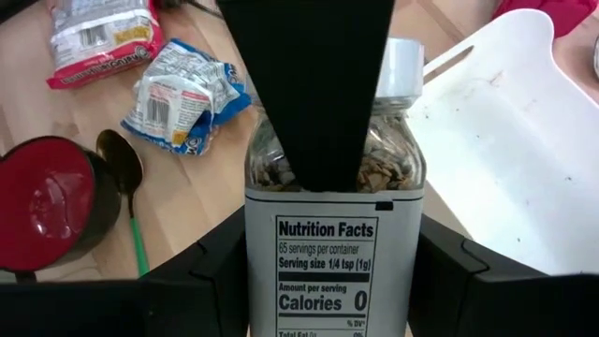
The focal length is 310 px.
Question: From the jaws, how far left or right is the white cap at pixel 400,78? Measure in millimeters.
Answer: Right: 11 millimeters

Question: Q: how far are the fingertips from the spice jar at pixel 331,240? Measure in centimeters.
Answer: Around 4.2 centimeters

